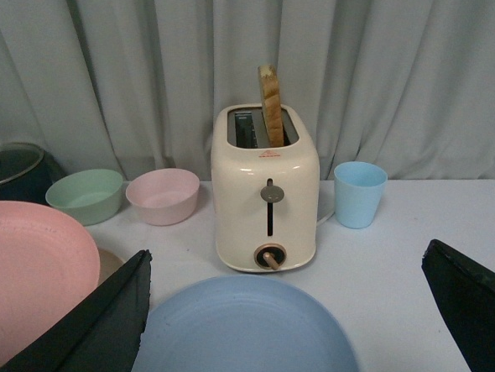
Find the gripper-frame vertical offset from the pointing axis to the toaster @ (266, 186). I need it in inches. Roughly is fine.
Go 5 inches down.

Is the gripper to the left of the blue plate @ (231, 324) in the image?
Nope.

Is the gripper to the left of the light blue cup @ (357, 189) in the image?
Yep.

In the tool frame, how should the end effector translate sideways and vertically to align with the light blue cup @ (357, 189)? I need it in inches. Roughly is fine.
6 inches to the right / 7 inches down.

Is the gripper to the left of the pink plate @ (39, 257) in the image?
Nope.

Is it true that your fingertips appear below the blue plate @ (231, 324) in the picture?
Nope.

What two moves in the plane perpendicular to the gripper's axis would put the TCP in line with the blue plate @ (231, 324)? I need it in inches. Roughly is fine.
1 inch to the left / 10 inches down.

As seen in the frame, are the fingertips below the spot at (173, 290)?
Nope.

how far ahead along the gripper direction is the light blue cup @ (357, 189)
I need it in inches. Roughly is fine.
Approximately 12 inches.

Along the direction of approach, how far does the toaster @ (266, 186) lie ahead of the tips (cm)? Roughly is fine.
Approximately 23 centimetres.

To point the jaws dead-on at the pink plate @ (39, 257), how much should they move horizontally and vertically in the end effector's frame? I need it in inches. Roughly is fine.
9 inches to the left / 8 inches down.

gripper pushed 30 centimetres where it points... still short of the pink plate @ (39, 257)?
Nope.

